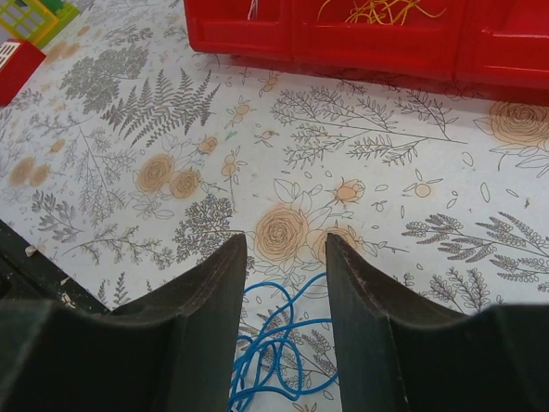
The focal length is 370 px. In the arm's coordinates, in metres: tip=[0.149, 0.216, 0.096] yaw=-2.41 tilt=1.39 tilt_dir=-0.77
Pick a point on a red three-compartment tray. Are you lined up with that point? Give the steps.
Red three-compartment tray: pixel (504, 51)
Where the gripper would land, going straight down: (342, 292)
Error right in the picture ≈ 0.112 m
Error up in the picture ≈ 0.113 m
Picture right, in the arm's axes = (cos(yaw), sin(yaw)) = (cos(-2.41), sin(-2.41)) = (-0.744, -0.668)
Picture up, in the arm's axes = (-sin(yaw), cos(yaw)) = (0.668, -0.744)
Move = error right × picture right + error up × picture up = 0.112 × (-0.744, -0.668) + 0.113 × (0.668, -0.744) = (-0.008, -0.159) m
New position = tip + move = (0.149, 0.216) + (-0.008, -0.159) = (0.141, 0.057) m
Length of the move = √((-0.008)² + (-0.159)²) = 0.159 m
Lined up (within 0.02 m)? 0.159 ≥ 0.02, so no
